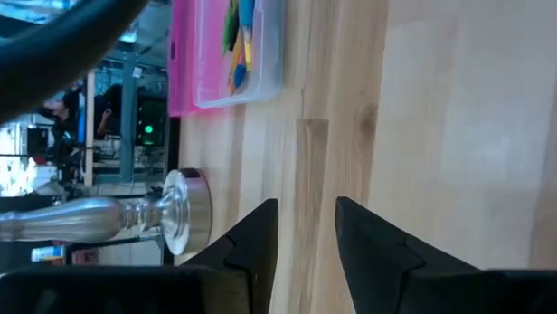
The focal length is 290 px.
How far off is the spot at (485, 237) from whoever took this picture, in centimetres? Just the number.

14.2

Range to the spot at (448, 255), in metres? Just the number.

0.063

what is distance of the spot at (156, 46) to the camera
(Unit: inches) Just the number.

129.5

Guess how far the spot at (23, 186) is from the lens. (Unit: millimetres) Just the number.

2807

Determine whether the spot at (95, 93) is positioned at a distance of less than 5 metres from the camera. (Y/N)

Y

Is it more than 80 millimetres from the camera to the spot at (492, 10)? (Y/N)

Y

